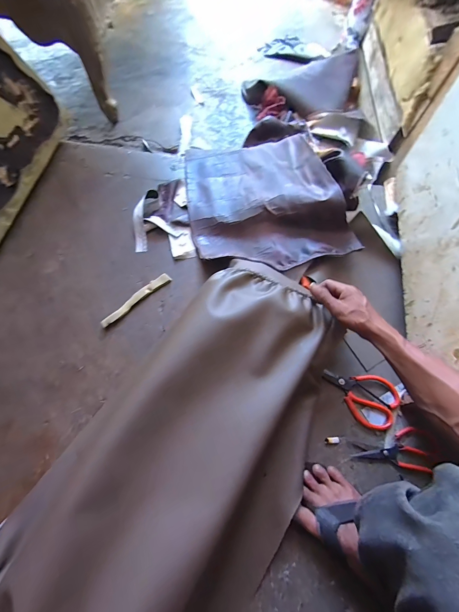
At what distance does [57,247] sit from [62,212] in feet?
0.344

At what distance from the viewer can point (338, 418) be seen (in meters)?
0.553

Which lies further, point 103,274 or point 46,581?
point 103,274

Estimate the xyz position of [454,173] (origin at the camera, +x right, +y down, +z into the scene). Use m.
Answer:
(0.407, -0.239, 0.499)

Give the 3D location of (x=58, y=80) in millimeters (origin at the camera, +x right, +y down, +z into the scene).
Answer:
(-703, -923, 1131)

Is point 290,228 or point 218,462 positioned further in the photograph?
point 290,228

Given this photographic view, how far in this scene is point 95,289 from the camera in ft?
2.088

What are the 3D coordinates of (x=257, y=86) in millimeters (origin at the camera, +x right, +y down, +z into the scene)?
(105, -820, 1031)

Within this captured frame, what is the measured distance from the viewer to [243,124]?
104.1 cm

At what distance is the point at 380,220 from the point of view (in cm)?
71.8

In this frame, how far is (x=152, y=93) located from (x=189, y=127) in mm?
301

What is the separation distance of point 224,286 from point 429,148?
0.539m

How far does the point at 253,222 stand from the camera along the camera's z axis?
0.669 metres

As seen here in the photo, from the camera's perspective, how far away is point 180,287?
0.645 metres

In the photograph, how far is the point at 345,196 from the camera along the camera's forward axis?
621 mm

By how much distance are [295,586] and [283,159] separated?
920 millimetres

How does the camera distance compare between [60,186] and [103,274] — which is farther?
[60,186]

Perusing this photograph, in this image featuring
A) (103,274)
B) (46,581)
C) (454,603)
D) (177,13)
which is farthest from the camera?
(177,13)

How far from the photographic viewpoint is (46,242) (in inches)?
26.65

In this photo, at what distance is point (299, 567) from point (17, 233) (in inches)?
36.25

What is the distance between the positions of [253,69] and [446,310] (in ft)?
4.146

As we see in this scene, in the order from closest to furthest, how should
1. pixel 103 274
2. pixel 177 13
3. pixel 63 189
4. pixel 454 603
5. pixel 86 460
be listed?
1. pixel 454 603
2. pixel 86 460
3. pixel 103 274
4. pixel 63 189
5. pixel 177 13

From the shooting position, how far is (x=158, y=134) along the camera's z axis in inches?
39.81
